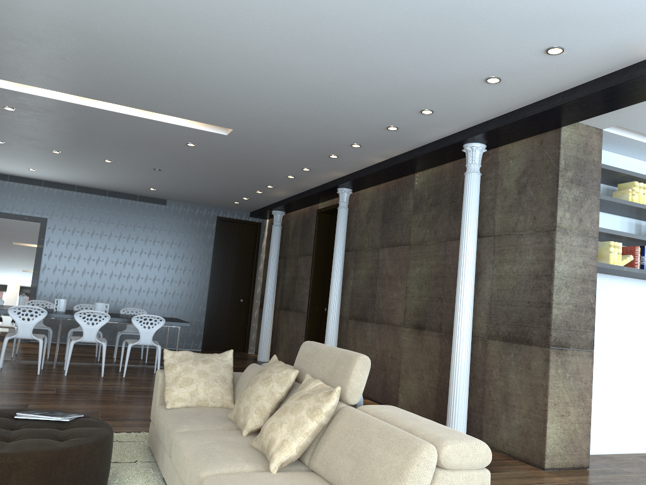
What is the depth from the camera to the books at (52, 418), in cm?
332.9
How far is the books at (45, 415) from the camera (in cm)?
335.5
